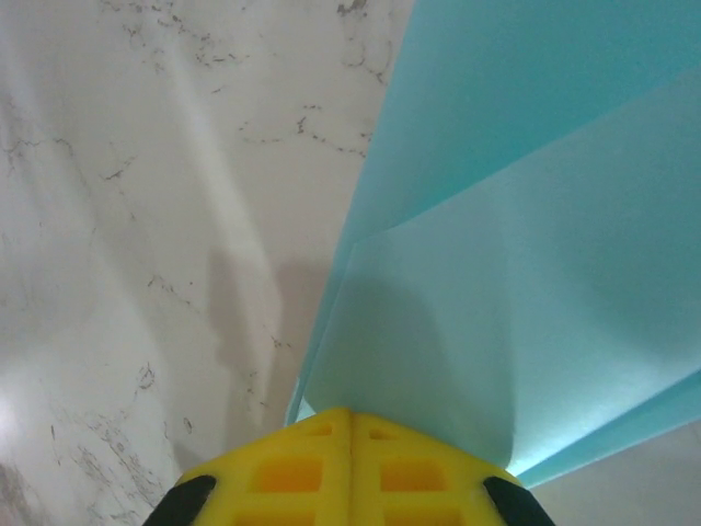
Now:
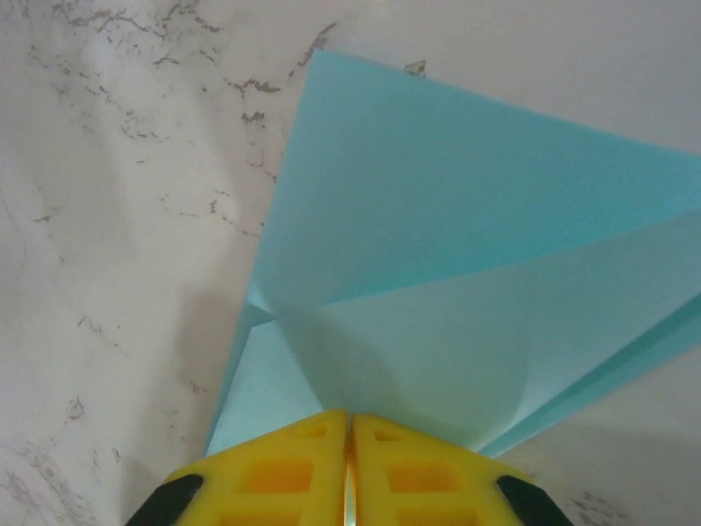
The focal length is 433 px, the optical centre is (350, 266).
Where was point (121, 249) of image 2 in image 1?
[194, 194]
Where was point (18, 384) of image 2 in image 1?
[89, 355]
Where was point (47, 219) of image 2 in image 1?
[118, 175]
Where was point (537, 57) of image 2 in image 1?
out of view
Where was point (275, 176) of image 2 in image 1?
[380, 73]
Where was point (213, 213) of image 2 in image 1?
[301, 133]
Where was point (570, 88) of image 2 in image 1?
out of view
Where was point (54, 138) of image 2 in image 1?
[125, 85]
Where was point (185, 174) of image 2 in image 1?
[268, 94]
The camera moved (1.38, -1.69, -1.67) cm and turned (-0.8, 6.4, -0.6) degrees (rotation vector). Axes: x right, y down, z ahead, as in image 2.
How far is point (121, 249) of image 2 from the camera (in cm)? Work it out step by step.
Same point in image 1: (194, 194)
Lens distortion: small
With the camera's turn undone = (194, 194) rotated by (0.8, -6.4, 0.6) degrees = (137, 182)
Disparity in y = 182 - 249 = -67 px
Pixels from centre = 182 - 266 = -84 px
Depth = (focal length * move down - pixels from centre * move ahead) / disparity = (433 * (-1.69) - (-84) * (-1.67)) / (-67) = (-731.77 - 140.28) / (-67) = -872.05 / (-67) = 13.0 cm
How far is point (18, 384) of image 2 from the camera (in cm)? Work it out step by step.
Same point in image 1: (89, 355)
Lens distortion: small
With the camera's turn undone = (89, 355) rotated by (0.8, -6.4, 0.6) degrees = (18, 352)
Disparity in y = 352 - 384 = -32 px
Pixels from centre = 352 - 266 = 86 px
Depth = (focal length * move down - pixels from centre * move ahead) / disparity = (433 * (-1.69) - 86 * (-1.67)) / (-32) = (-731.77 - (-143.62)) / (-32) = -588.15 / (-32) = 18.4 cm
